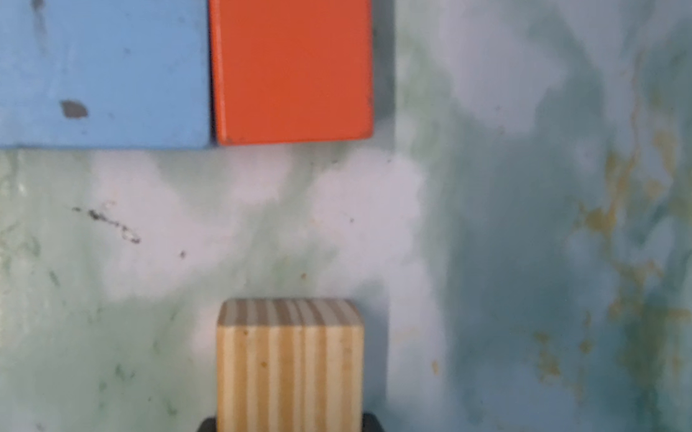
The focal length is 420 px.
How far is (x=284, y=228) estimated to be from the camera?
0.09 metres

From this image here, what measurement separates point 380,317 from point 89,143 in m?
0.07

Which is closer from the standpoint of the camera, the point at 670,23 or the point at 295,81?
the point at 295,81

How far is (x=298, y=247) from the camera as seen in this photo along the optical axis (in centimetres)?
9.4

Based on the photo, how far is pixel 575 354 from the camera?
0.12 meters

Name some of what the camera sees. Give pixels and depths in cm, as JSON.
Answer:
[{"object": "spare wood block", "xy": [291, 356], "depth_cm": 7.9}]

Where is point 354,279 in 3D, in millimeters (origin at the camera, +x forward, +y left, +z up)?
(99, -1, -14)

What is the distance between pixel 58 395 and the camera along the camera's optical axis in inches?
3.29

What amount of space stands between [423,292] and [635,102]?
0.216 feet

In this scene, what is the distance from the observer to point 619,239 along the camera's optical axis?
0.12m

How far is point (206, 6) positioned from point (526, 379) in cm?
11.0

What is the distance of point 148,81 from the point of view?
0.07 meters

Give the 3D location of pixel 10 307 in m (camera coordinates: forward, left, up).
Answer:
(0.078, 0.072, -0.018)

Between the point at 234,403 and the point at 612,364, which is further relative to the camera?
the point at 612,364

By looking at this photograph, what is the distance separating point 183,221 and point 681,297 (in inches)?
5.00

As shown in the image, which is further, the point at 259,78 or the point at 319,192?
the point at 319,192

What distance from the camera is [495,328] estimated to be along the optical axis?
0.11 meters

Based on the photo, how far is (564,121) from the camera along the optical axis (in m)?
0.11
